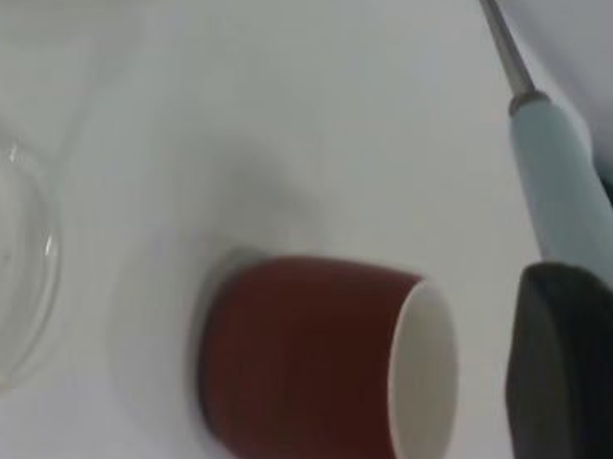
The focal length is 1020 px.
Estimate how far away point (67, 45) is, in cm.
35.9
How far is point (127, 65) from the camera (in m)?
0.388
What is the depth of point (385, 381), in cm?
39.1
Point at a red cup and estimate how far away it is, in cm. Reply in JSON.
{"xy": [328, 358], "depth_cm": 40.4}
